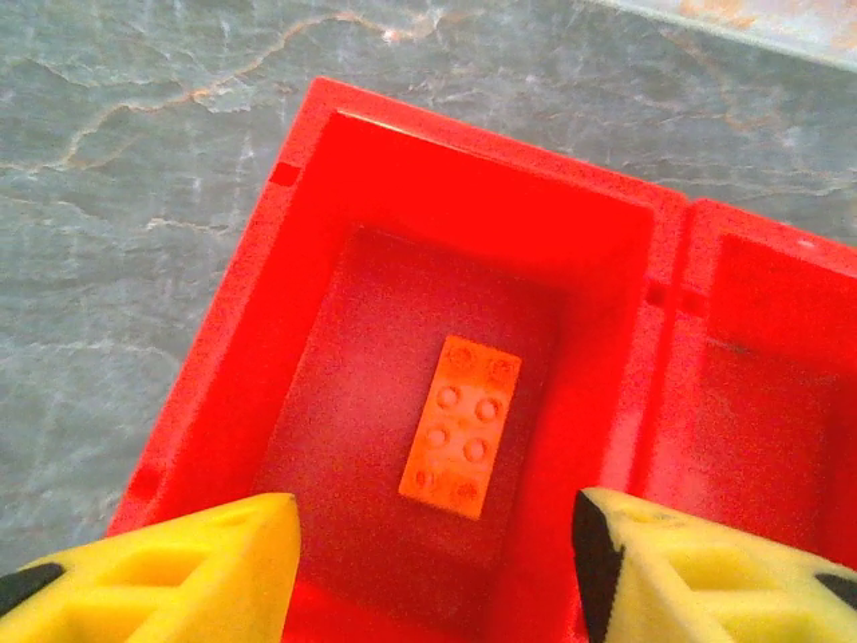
Question: Along whichever side is longest, how long is the orange brick at (459,429)? A rough figure will do. Answer in a sentence.
Answer: A ruler laid along the orange brick at (459,429) would read about 0.06 m.

Question: Before I do anything, I need to know how wide the orange brick at (459,429) is. A rough figure will do. Answer in a sentence.
Answer: A grasp on the orange brick at (459,429) requires a jaw opening of about 0.03 m.

